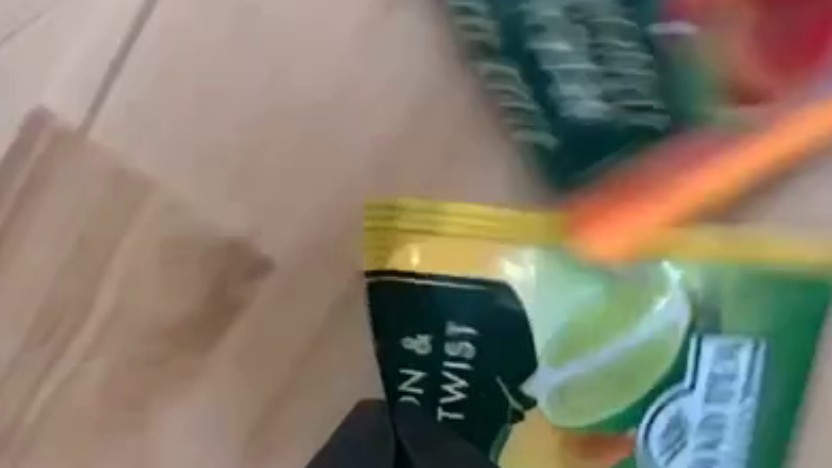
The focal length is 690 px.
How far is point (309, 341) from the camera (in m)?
0.11
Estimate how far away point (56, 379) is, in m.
0.11
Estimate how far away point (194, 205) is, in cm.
10.8
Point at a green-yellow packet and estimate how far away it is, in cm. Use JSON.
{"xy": [616, 377], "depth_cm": 10.8}
